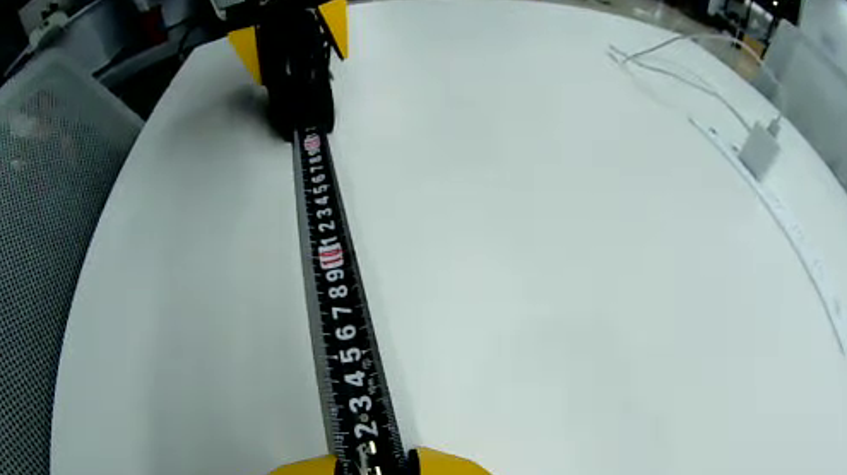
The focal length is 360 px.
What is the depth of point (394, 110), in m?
0.241
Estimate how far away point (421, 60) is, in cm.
28.3
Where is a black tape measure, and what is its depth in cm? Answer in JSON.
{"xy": [360, 419], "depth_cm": 11.9}
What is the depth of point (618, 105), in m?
0.234
